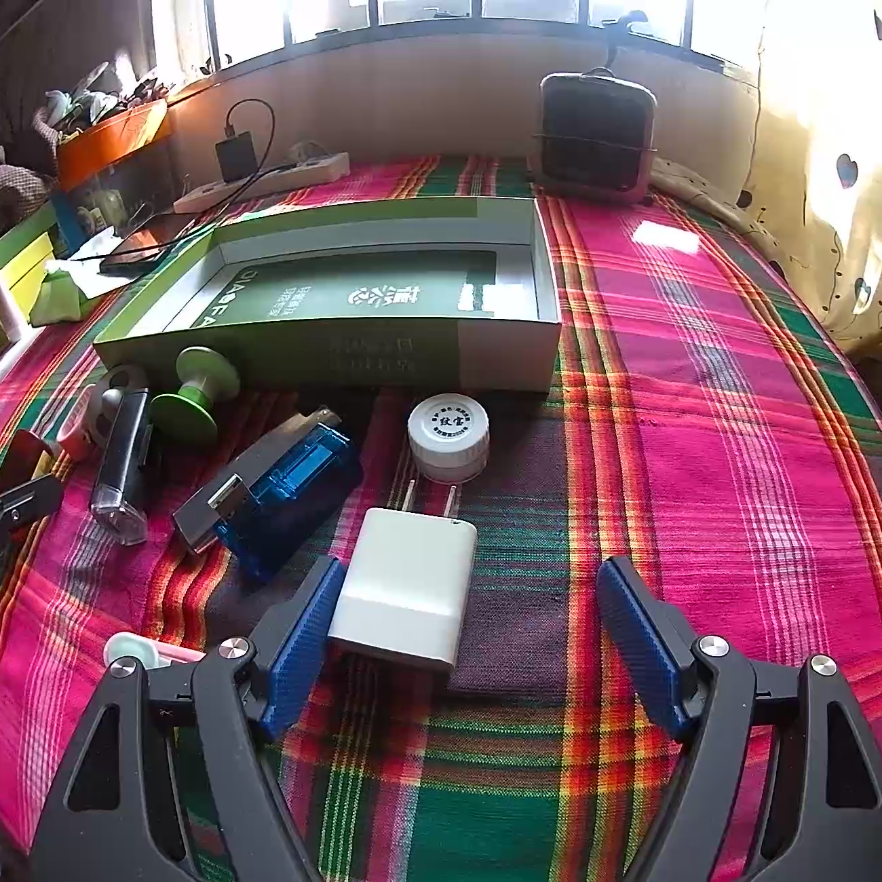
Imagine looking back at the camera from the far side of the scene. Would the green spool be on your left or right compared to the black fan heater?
right
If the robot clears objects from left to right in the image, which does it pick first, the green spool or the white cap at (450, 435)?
the green spool
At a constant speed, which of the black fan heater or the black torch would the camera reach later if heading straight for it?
the black fan heater
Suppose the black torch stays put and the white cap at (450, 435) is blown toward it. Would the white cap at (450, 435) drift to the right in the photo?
no
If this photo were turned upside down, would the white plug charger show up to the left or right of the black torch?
left
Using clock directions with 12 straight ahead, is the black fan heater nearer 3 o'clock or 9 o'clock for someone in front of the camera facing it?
9 o'clock
